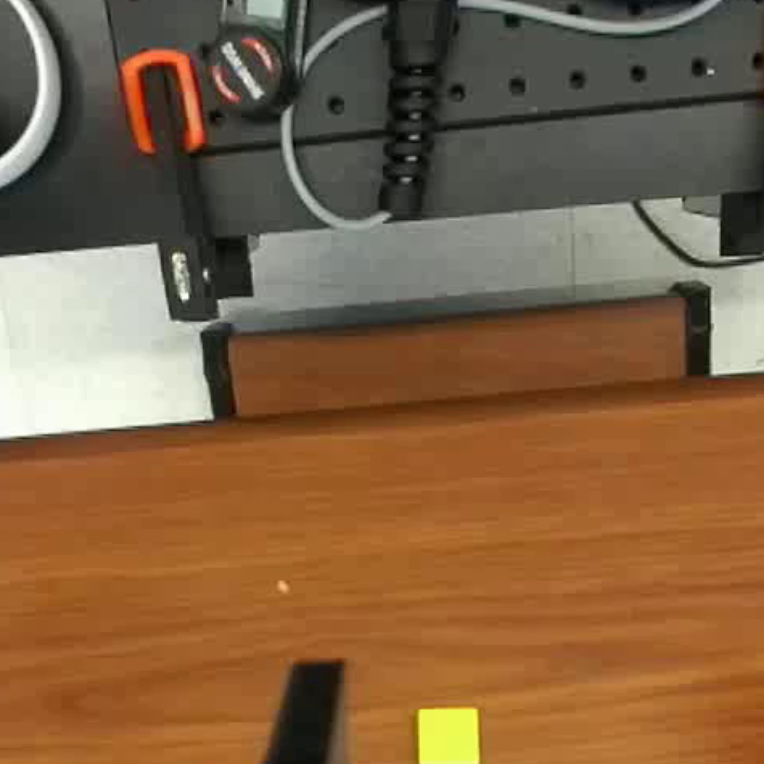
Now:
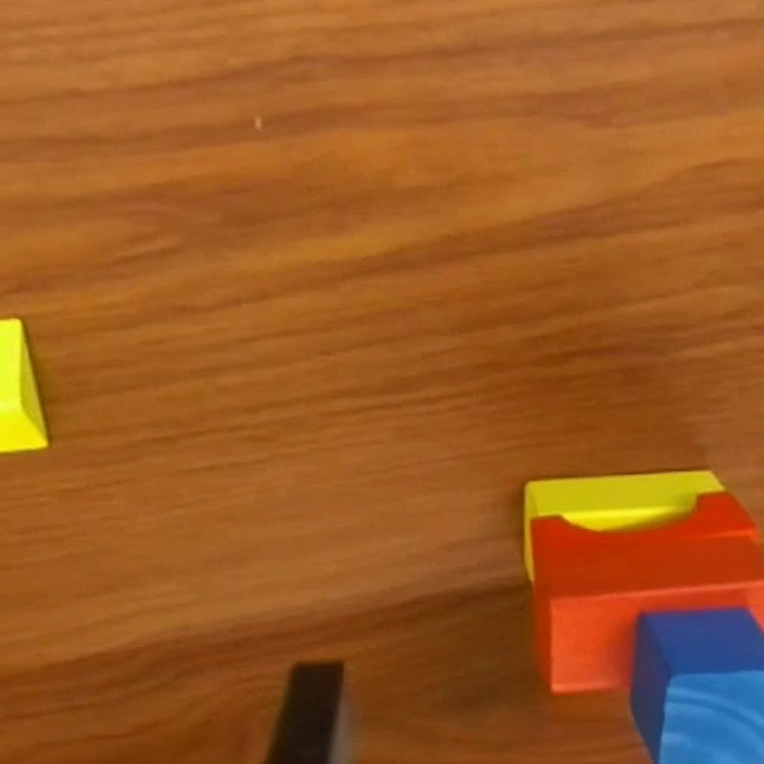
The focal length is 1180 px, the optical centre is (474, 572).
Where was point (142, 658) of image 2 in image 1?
out of view
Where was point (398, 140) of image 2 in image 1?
[703, 627]
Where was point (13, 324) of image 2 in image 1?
[473, 710]
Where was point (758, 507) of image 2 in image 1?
out of view
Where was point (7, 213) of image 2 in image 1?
[480, 654]
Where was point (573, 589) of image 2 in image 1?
out of view
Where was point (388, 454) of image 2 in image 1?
out of view
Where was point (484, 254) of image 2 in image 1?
[744, 687]
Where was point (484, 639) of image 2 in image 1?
out of view
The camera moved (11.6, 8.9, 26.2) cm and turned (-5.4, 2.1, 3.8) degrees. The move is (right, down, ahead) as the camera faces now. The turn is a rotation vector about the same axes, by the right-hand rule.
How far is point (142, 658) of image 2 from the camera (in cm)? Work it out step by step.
Same point in image 1: out of view, so can't triangulate
Estimated depth ≈ 40.8 cm
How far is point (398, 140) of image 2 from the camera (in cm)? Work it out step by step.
Same point in image 1: (703, 627)
Lens distortion: small
Without the rotation = (703, 627) rotated by (5.4, -2.1, -3.8) degrees = (658, 502)
Disparity in y = 502 − 140 = 362 px
Pixels from centre = 502 − 572 = -70 px
Depth = (focal length × move down − pixels from centre × move ahead) ÷ disparity = (1180 × 8.9 − (-70) × 26.2) ÷ 362 = (10502 − (-1834)) ÷ 362 = 12336 ÷ 362 = 34.1 cm
